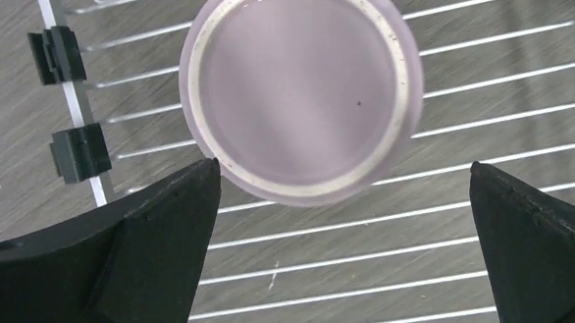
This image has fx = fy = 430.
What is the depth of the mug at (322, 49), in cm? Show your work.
Actual size ~ 9.3 cm
Edge pixels: (184, 111), (400, 15)
Size in pixels = sqrt((400 - 184)**2 + (111 - 15)**2) = 236 px
Distance = focal length * actual size / size in pixels = 430 * 9.3 / 236 = 16.9 cm
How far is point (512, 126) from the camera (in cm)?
29.5
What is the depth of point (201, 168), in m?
0.131
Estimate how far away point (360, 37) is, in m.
0.164
